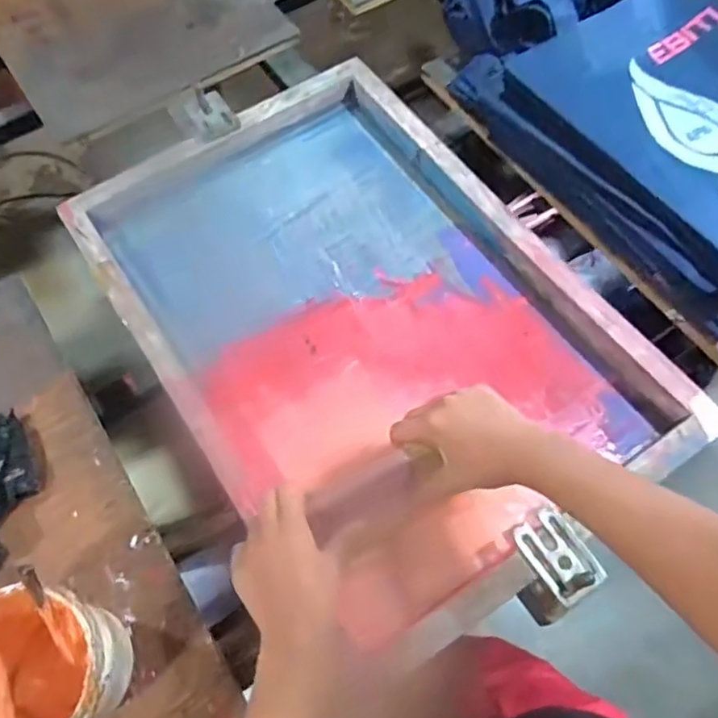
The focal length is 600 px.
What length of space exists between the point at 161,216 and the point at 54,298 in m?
0.92

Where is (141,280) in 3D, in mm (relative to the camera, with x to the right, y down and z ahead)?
(-273, -99, 747)

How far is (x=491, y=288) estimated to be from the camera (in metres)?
0.73

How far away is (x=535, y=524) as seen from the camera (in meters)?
0.57

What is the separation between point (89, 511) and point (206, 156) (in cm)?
46.1

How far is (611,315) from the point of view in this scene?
0.67 metres

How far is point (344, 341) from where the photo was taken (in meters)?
0.70

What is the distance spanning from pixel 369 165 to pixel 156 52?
38.3cm

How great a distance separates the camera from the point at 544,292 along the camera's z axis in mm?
717

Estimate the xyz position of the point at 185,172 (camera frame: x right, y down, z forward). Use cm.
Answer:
(-22.4, -24.1, 77.4)

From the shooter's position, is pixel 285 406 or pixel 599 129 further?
pixel 599 129

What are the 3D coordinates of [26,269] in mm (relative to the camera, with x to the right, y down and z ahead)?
(-856, -231, 1514)

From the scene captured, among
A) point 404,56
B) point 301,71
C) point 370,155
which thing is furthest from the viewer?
point 404,56

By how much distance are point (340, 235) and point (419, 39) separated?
1.59 metres

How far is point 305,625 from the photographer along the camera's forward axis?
0.45 metres

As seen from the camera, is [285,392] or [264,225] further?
[264,225]

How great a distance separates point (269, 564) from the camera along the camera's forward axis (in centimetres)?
47.2

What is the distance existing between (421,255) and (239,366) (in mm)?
264

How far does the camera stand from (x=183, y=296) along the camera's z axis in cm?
72.5

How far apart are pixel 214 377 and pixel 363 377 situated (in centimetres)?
16.5

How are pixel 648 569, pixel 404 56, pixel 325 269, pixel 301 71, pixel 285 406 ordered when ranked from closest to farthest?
pixel 648 569
pixel 285 406
pixel 325 269
pixel 301 71
pixel 404 56

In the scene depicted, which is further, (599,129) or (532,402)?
(599,129)

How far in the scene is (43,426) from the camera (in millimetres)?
646
